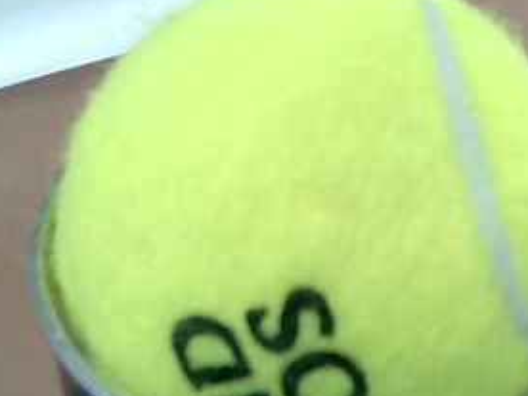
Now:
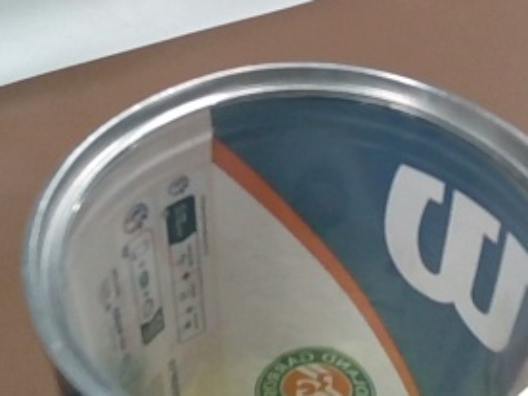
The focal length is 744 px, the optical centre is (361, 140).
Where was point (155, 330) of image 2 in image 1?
hidden
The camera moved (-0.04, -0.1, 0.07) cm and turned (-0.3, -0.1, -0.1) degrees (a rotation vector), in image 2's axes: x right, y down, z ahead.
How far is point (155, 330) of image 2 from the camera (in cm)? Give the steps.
In image 1: hidden, so can't triangulate
Depth ≈ 14.6 cm
